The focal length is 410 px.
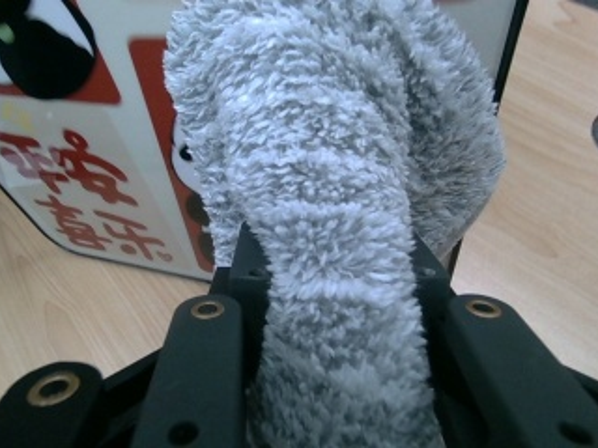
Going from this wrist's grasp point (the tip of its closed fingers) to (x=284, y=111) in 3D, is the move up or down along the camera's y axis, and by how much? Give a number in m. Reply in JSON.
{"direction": "up", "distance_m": 0.029}

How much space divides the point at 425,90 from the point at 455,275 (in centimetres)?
20.1

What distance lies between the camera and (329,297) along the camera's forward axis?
0.073 meters

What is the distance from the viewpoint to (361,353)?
0.070 m

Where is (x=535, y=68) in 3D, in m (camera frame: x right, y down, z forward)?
(0.180, -0.119, 0.312)

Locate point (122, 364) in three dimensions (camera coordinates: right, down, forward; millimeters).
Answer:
(-126, 101, 286)

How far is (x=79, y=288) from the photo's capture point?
1.048 feet

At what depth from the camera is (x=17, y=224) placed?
36.1 centimetres

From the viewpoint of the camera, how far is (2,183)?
0.898ft

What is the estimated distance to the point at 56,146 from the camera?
0.222m

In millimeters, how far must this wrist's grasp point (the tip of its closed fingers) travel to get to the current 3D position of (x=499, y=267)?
191

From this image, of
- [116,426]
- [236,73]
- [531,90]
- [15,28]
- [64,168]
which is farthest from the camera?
[531,90]

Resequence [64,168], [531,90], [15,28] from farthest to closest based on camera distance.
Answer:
[531,90] → [64,168] → [15,28]

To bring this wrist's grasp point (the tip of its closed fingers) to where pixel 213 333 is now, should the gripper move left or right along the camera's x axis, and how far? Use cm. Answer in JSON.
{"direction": "left", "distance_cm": 2.0}

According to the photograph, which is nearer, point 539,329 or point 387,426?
point 387,426

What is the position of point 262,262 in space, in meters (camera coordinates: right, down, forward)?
(-0.007, 0.008, 0.082)

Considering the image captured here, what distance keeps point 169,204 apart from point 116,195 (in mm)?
36

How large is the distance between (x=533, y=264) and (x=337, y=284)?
229mm

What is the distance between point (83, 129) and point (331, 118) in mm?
173

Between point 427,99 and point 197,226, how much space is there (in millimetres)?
180

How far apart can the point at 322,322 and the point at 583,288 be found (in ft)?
0.784

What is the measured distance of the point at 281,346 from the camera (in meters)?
0.074

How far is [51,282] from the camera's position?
1.074 ft

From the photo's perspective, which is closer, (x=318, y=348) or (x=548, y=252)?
(x=318, y=348)

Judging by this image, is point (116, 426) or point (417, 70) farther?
point (417, 70)

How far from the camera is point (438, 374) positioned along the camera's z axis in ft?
0.248

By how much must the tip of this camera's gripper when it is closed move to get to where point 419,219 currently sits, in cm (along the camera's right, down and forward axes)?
(2.7, -0.8, 0.1)
